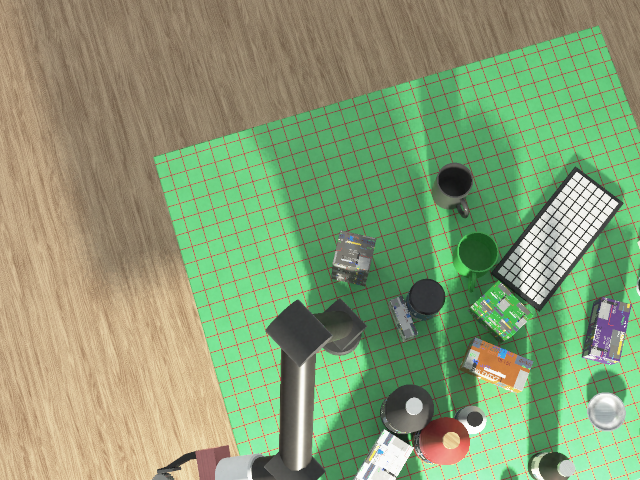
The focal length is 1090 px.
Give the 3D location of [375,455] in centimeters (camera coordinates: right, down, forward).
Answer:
(11.1, 43.1, 219.0)

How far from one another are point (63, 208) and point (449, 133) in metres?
1.221

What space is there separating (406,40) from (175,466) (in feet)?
5.445

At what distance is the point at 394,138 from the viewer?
238.9 centimetres

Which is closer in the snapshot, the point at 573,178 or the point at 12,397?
the point at 573,178

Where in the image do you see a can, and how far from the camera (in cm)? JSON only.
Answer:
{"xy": [425, 299], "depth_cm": 220.9}

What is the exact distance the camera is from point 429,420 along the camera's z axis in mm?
2036

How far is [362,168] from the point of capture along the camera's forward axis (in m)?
2.376

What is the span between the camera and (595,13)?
3193 mm

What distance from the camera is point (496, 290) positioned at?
2.179 m

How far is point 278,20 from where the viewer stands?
3.185 meters

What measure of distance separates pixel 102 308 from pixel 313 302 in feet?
3.001

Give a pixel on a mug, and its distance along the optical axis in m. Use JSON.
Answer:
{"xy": [475, 256], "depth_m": 2.335}

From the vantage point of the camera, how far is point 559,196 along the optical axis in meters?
2.348

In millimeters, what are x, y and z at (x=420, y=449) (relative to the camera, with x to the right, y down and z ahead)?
(193, 403, 2107)

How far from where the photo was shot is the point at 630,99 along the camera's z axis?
3.142m

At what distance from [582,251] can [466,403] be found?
40.8 cm

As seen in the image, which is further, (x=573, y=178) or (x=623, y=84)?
(x=623, y=84)

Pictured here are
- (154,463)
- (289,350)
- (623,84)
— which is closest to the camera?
(289,350)
